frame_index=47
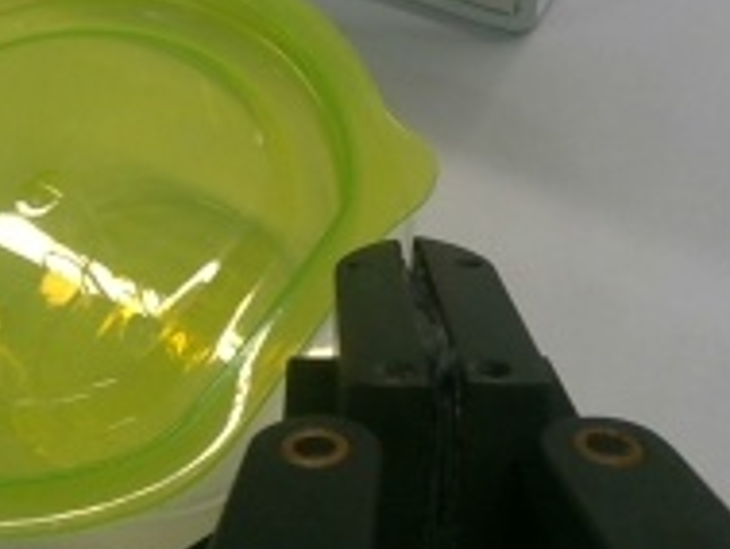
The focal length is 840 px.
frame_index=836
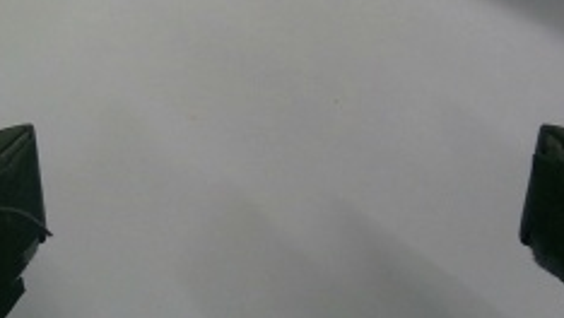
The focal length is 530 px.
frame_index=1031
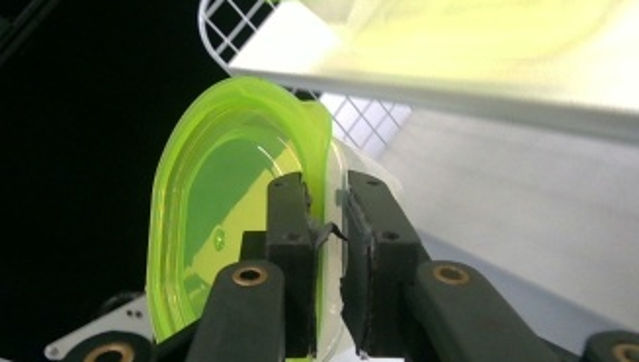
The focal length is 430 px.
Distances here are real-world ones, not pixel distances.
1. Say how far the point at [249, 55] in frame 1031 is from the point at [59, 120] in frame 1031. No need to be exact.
36 inches.
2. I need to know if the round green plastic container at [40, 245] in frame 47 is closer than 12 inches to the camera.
Yes.
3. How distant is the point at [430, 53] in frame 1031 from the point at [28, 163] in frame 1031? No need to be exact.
45 inches.
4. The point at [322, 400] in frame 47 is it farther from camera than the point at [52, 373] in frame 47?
No.
